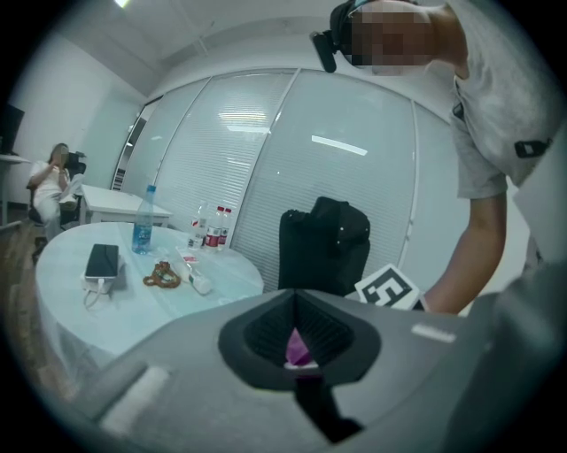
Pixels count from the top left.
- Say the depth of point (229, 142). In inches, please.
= 35.8
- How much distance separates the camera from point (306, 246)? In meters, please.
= 0.597
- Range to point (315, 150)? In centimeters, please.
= 81.9
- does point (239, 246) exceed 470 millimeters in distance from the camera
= Yes.
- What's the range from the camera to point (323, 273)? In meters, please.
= 0.600
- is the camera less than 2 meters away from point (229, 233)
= Yes.
